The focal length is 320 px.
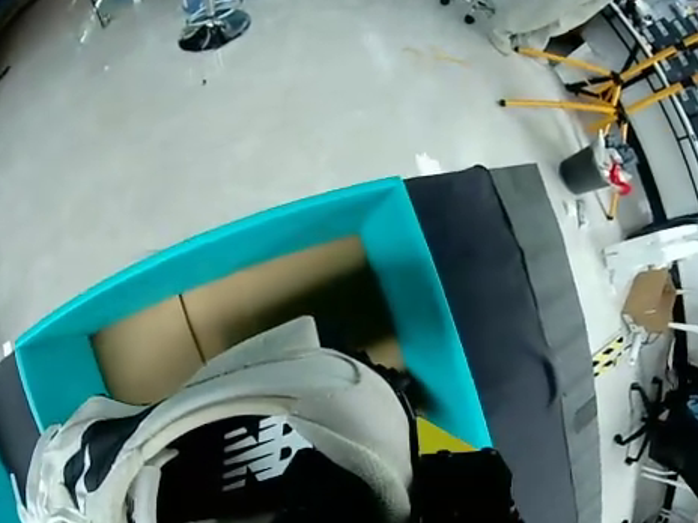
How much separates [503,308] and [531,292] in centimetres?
6.2

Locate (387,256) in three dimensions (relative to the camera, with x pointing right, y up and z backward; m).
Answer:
(0.035, 0.005, -0.291)

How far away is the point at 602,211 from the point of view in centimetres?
145.4

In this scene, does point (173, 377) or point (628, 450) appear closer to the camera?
point (173, 377)

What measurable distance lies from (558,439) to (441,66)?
1684 millimetres

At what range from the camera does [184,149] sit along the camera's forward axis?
3.660 ft

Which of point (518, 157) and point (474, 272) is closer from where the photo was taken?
point (474, 272)

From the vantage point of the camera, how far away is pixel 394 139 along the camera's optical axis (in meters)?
1.259

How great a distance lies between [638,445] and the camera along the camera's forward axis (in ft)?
4.240

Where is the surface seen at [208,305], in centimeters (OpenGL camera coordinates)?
(-15.1, -4.2, -31.2)

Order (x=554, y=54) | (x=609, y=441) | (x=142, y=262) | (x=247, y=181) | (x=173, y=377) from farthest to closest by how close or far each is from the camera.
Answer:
1. (x=554, y=54)
2. (x=609, y=441)
3. (x=247, y=181)
4. (x=173, y=377)
5. (x=142, y=262)

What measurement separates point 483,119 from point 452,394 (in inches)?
59.78

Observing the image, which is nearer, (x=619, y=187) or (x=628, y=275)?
(x=619, y=187)

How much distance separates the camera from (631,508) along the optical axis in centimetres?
121.6

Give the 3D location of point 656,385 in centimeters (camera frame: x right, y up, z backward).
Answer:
(228.6, -86.1, -137.9)

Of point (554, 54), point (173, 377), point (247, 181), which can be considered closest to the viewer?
point (173, 377)

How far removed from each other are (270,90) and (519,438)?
1.451 meters

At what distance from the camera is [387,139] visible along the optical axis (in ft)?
4.110

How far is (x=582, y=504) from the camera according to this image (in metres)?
0.355

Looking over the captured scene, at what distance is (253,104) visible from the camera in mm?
1190

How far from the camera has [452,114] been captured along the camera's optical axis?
4.392ft

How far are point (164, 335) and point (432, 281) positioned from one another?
11.09 inches

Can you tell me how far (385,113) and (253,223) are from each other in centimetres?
125.8
